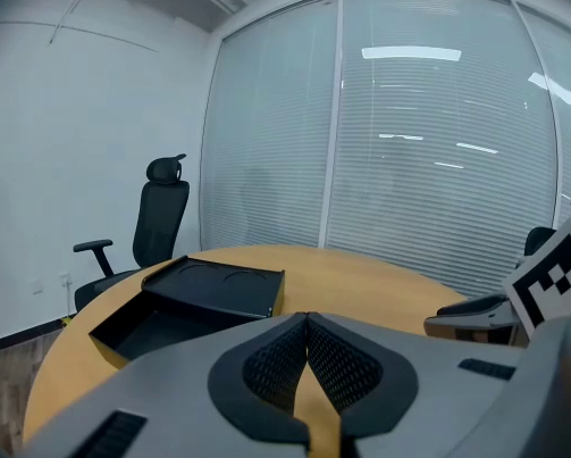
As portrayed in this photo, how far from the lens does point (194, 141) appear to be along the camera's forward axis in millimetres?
1266

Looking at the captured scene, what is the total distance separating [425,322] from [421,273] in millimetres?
627

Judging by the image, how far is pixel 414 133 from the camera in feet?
1.769

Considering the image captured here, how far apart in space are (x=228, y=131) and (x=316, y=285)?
3.893 feet

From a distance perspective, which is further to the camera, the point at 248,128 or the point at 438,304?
the point at 248,128

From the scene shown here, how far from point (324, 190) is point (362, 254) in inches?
13.81

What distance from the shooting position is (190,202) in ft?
4.484

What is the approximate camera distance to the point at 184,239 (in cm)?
139.3

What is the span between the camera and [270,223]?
1009mm

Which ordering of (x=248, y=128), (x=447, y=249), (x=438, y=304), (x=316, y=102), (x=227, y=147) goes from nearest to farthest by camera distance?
(x=438, y=304) < (x=447, y=249) < (x=316, y=102) < (x=248, y=128) < (x=227, y=147)

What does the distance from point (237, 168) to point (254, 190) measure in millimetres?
216

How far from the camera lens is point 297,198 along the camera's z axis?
88.5 cm

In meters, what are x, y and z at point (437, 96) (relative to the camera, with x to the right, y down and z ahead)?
(0.621, -0.577, 0.448)

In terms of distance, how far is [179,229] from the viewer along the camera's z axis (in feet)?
4.439

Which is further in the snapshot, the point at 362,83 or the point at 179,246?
the point at 179,246

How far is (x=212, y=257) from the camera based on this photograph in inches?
23.44

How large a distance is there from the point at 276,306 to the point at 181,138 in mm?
1499

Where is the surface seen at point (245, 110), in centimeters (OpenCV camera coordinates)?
(-27.9, -78.0, 101.1)

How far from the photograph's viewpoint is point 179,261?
359mm

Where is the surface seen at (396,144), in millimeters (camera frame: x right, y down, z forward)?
(458, -361, 589)

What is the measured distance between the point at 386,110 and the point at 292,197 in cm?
61.6

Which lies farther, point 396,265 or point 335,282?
point 396,265

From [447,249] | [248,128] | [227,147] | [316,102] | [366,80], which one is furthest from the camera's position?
[227,147]
